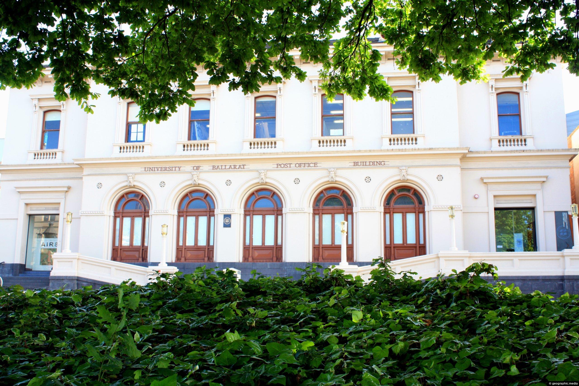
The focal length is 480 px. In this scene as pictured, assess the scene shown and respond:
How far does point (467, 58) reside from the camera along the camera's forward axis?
9328 mm

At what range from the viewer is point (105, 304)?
15.4ft

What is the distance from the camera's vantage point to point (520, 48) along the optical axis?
992 cm

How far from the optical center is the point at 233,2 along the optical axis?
8.55 meters

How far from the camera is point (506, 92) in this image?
76.2 feet

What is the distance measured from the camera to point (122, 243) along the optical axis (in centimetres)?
2366

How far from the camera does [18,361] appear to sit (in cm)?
344

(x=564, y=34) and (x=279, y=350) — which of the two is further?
(x=564, y=34)

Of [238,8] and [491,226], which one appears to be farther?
[491,226]

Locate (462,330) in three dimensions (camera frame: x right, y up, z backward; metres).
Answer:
(1.35, -1.08, -3.74)

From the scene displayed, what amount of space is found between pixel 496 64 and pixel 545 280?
11037 millimetres

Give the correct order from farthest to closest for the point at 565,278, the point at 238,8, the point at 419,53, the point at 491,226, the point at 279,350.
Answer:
the point at 491,226
the point at 565,278
the point at 419,53
the point at 238,8
the point at 279,350

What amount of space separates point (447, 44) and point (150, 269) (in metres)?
14.2

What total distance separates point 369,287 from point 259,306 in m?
1.33

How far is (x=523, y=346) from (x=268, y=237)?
1975cm

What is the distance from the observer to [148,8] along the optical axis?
293 inches

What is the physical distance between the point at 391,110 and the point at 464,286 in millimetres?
19660

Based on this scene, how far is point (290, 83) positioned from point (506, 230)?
12522 mm

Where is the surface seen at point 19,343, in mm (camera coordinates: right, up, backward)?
(-2091, -1167, -3699)

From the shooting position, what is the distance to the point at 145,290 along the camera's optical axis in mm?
5227

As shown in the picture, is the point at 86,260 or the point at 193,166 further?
the point at 193,166

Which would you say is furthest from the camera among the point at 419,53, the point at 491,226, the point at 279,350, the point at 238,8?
the point at 491,226

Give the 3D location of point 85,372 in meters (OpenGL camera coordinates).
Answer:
(-1.27, -1.12, -2.98)
